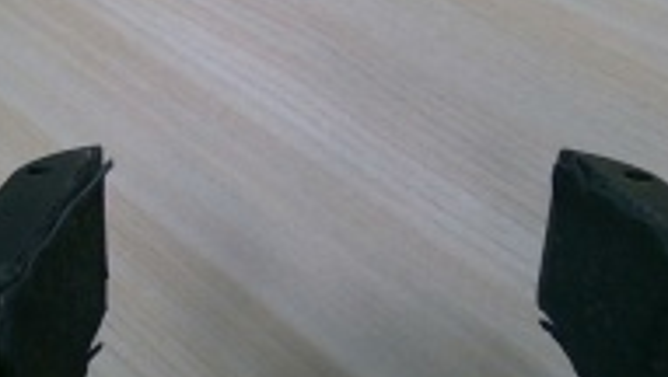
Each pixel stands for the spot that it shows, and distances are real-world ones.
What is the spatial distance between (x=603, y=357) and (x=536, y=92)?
7.1cm

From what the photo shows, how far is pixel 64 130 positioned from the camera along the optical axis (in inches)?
6.11

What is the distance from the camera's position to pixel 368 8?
0.531ft

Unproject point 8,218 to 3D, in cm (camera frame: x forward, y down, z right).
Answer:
(7.7, 0.3, -3.4)

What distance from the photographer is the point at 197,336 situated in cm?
13.5

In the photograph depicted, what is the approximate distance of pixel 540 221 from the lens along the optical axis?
5.49 inches

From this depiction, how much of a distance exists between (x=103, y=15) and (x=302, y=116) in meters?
0.055

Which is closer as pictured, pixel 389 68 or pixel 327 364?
pixel 327 364

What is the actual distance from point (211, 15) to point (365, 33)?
34mm

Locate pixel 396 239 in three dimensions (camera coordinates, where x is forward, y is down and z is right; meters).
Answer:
(0.139, 0.009, 0.011)

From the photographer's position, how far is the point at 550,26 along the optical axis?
0.156 metres

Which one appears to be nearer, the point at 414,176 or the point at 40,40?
the point at 414,176

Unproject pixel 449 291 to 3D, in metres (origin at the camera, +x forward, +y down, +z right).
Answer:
(0.135, 0.018, 0.019)

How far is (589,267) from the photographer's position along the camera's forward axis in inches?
3.62

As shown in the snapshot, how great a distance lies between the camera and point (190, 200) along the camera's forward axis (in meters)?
0.146

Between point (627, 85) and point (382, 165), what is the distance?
49mm

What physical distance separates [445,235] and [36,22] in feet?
0.343

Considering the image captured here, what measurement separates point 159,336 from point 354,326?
35mm

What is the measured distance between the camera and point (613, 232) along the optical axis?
0.283 feet

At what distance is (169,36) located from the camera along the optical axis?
163 millimetres
